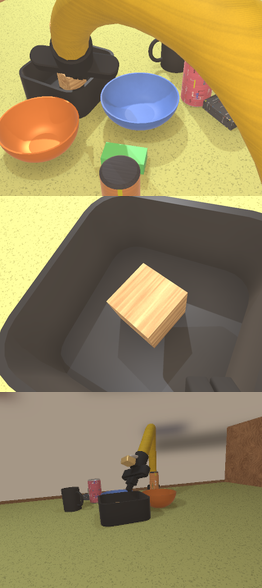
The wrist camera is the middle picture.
Relative to the camera, the cube at x=149, y=303 sits at a depth of 5.8 in.
The distance from the camera to the spot at x=145, y=213 exceeds that to the spot at x=28, y=377 by 1.9 in.
The z-distance from the camera to the bin at x=102, y=347 is 7.4 in.
By my estimate, the spot at x=116, y=304 is 6.1 in from the camera.
The estimated depth of the spot at x=100, y=207 from the camera is 6.8 in.
In the real scene, the cube at x=149, y=303 and the spot at x=116, y=304 are separated by 1.1 in, point to point.
